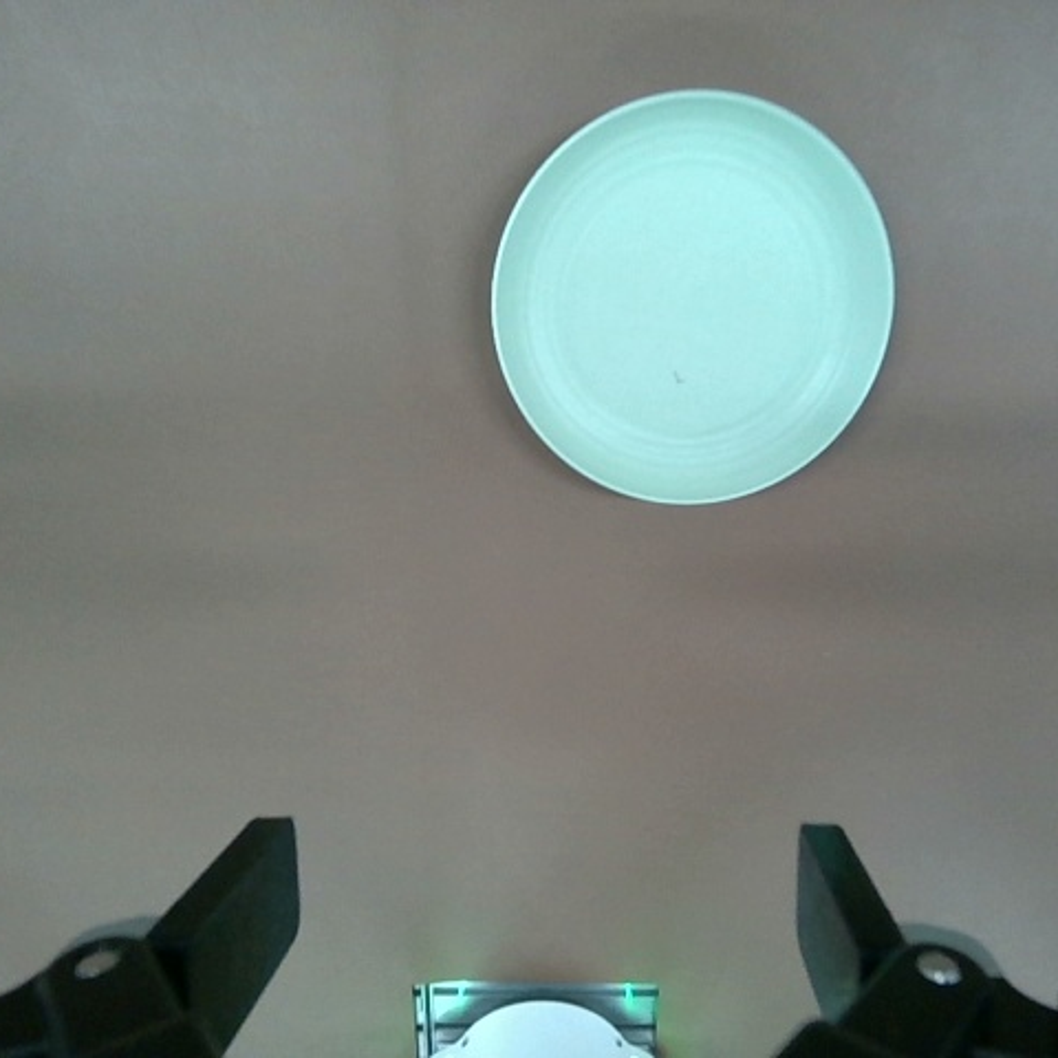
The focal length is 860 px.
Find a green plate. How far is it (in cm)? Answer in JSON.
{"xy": [697, 276], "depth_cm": 48.9}
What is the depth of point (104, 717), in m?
0.583
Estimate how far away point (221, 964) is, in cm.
12.1
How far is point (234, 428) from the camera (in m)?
0.518
